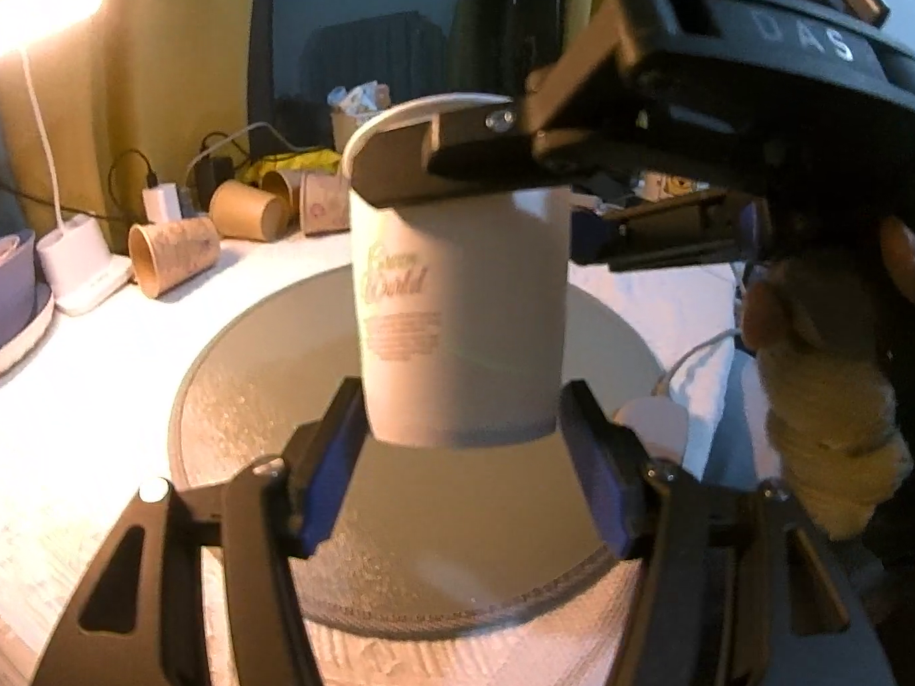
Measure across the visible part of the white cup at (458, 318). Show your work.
Real size ~ 5.1 cm
Endpoints: (357, 320), (565, 317)
Size in pixels = sqrt((565 - 357)**2 + (320 - 317)**2) = 208 px
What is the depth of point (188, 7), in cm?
32.3
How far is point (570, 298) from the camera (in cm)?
32.4
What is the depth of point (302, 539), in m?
0.061
